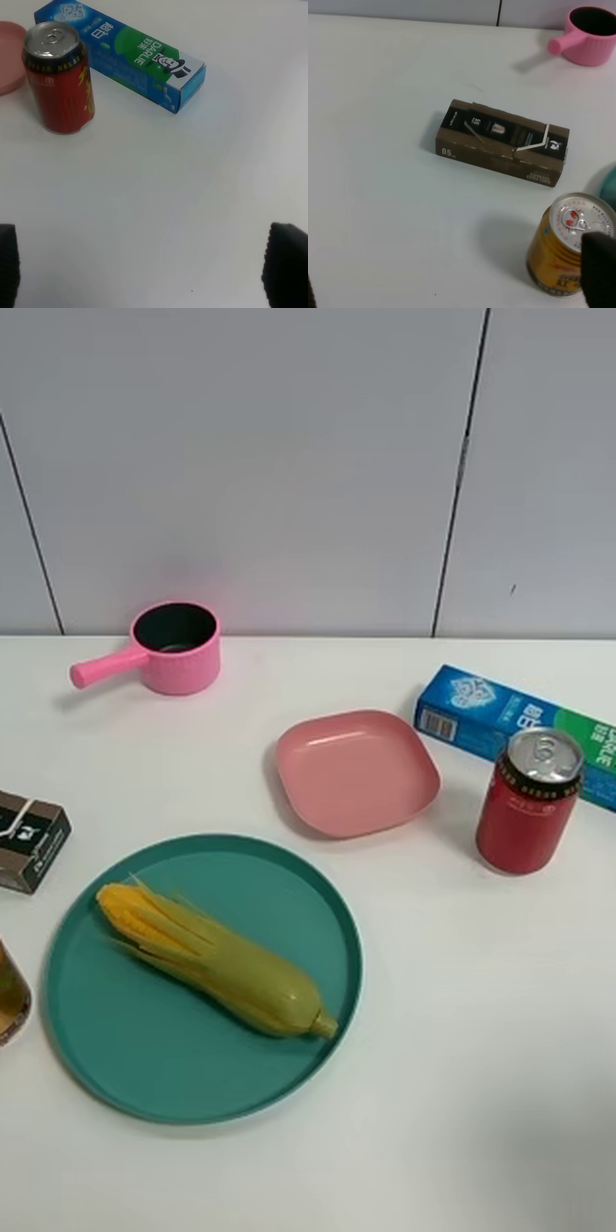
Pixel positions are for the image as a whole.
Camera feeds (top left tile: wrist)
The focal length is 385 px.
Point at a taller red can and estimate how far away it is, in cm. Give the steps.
Position in the image: (60, 78)
Endpoints: (44, 21), (77, 131)
Size in the image = √((77 − 44)² + (131 − 21)²) = 115 px
Physical size ≈ 12.5 cm
Distance = focal length × physical size / size in the image = 385 × 12.5 / 115 = 41.8 cm
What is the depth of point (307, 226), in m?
0.391
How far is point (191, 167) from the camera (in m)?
0.436
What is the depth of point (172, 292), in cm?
35.2
